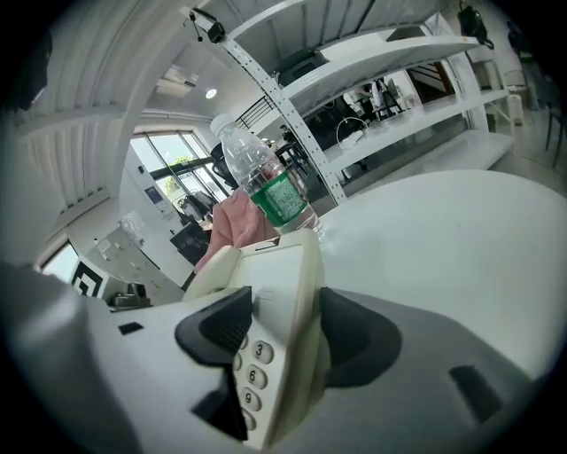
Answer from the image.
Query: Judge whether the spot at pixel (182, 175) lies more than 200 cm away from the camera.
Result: yep
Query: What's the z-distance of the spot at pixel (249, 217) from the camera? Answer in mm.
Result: 867 mm
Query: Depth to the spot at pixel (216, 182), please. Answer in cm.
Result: 531.2 cm
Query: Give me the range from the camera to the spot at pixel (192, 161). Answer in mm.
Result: 4452 mm
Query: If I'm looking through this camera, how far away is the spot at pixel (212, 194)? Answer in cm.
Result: 485.4 cm
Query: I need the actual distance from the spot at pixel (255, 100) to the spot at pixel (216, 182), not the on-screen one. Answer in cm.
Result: 440.8 cm
